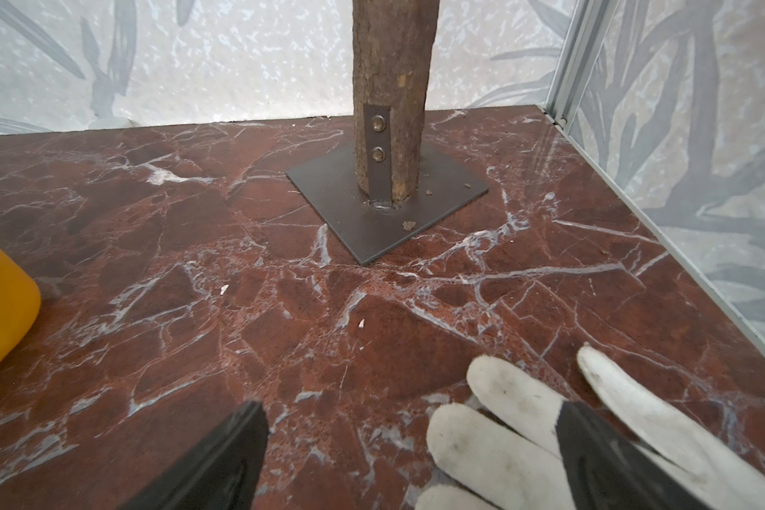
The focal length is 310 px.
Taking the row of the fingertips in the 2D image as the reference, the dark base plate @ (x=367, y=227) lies above it.
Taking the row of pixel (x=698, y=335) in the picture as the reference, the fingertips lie below it.
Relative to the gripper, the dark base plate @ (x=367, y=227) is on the left.
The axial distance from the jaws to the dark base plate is 171 millimeters.
